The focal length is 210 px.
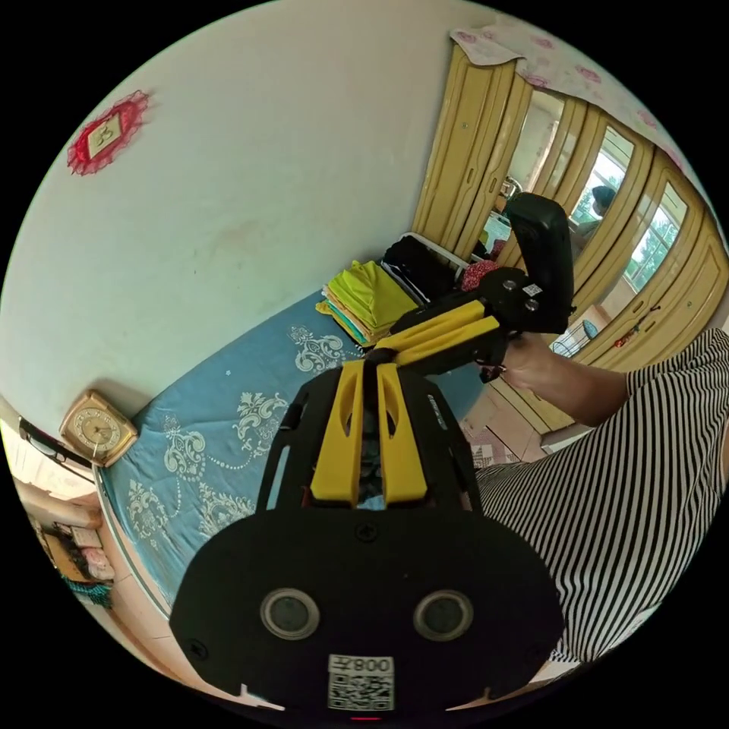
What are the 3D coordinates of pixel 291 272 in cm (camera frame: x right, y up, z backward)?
(-40.1, 51.5, -102.3)

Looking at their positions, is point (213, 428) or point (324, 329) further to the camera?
point (324, 329)

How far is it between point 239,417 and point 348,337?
66.6cm

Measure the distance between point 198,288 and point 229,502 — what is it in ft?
2.938

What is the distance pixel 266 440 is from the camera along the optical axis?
0.814 m

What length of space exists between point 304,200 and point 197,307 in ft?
2.212

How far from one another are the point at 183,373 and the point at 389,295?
1163 mm

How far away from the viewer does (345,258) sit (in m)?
1.215

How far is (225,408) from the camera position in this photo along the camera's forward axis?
0.847m

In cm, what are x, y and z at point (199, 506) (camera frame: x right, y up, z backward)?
(-71.2, -57.4, -62.0)

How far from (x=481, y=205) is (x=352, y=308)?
1004mm

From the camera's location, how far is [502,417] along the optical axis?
1.598 meters

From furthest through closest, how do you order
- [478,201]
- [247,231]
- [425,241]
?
[425,241]
[478,201]
[247,231]

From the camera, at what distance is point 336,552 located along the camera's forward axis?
1.67 inches

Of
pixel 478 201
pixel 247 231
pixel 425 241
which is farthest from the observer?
pixel 425 241

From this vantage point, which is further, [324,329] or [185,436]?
[324,329]

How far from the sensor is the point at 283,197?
2.237ft

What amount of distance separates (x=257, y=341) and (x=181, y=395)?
49.7 cm

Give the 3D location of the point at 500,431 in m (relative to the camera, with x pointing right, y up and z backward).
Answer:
(1.091, -0.503, -1.533)

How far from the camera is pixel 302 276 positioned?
1088 millimetres

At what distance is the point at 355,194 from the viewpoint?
2.948 feet

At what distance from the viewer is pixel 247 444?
0.792 m

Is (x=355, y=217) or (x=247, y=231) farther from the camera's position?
(x=355, y=217)
